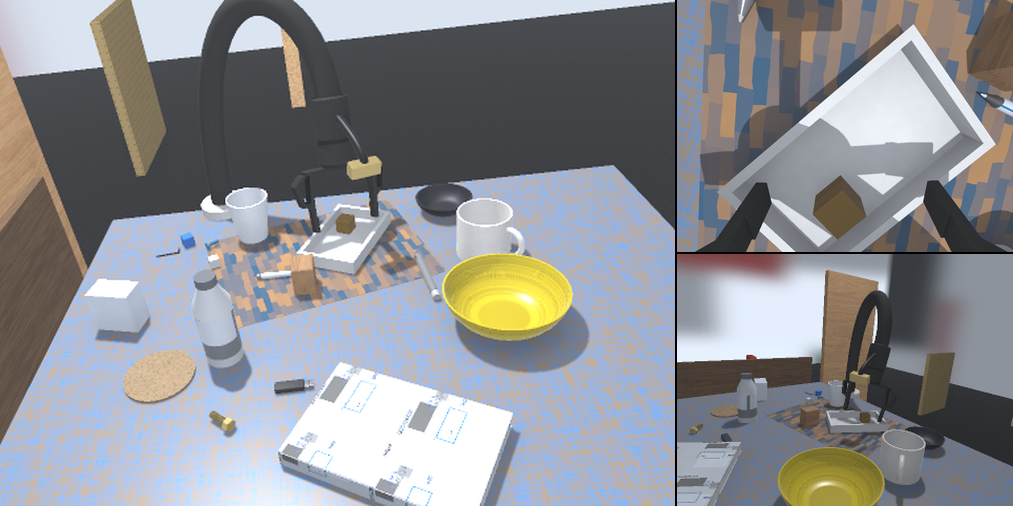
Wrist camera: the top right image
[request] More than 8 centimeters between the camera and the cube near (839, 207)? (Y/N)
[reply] Y.
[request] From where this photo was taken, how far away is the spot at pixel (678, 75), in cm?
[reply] 13.5 centimeters.
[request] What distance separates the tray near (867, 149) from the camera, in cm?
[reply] 15.2 centimeters.
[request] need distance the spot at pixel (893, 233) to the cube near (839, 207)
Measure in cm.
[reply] 7.6 centimeters.
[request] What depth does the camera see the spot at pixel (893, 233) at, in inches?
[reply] 6.7 inches.
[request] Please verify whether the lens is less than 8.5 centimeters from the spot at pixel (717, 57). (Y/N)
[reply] N.
